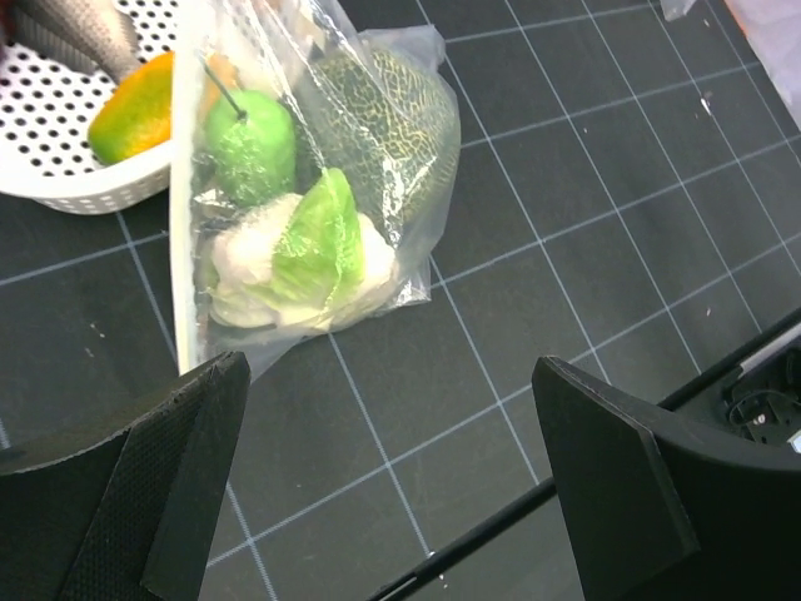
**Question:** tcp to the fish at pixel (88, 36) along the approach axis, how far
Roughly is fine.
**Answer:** Approximately 28 centimetres

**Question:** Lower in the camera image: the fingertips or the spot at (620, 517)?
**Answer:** The spot at (620, 517)

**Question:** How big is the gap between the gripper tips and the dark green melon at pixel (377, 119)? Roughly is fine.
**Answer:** Approximately 17 centimetres

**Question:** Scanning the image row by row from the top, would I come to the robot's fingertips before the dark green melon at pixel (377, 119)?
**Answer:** No

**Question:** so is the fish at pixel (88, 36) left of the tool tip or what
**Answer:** Yes

